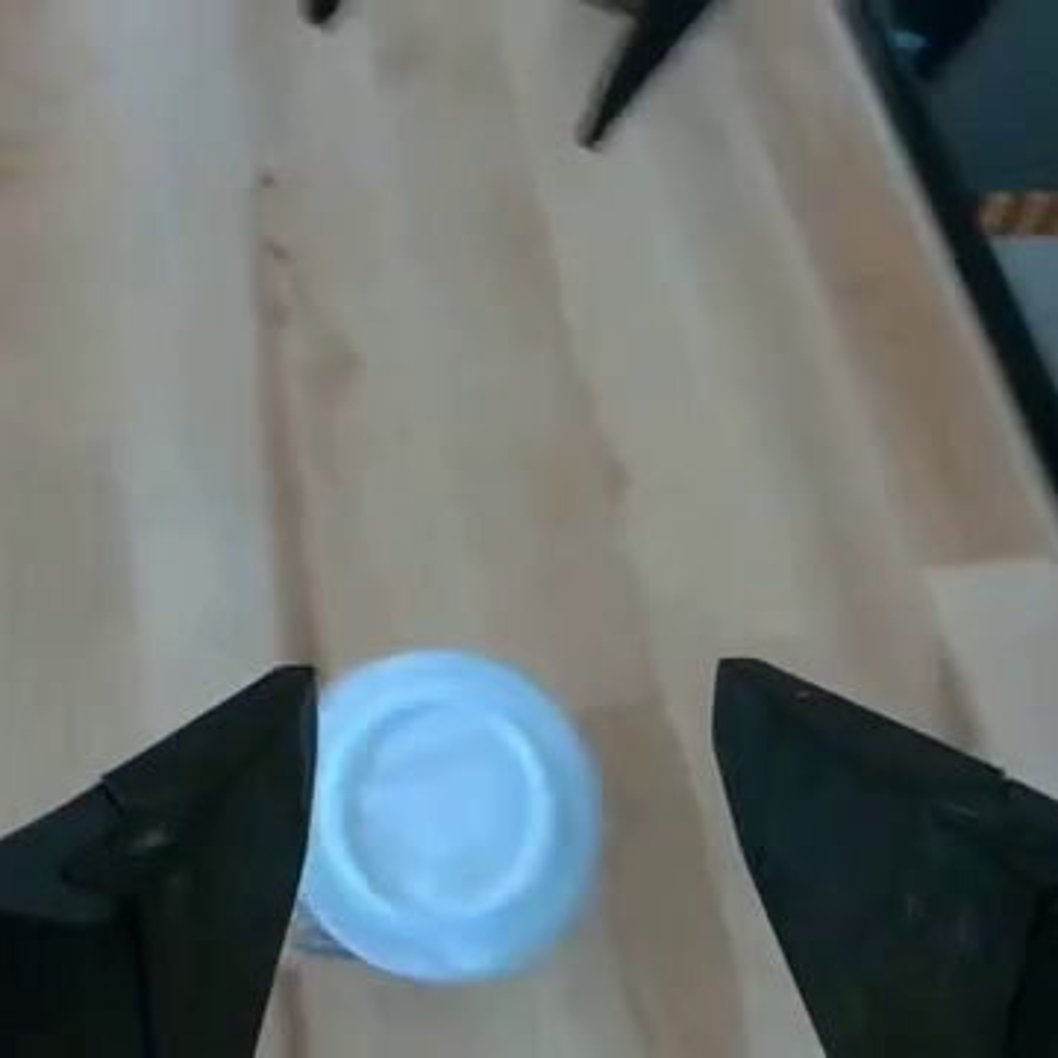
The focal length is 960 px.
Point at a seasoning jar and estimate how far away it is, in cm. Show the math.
Pixel: (430, 809)
Edge pixels: (436, 984), (473, 654)
Span in pixels = √((473 - 436)² + (984 - 654)²) = 332 px
Real span ≈ 4.4 cm
Depth = focal length · real span / span in pixels = 960 · 4.4 / 332 = 12.7 cm
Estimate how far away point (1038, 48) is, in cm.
36.9
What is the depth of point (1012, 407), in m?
0.30
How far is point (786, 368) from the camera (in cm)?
29.7
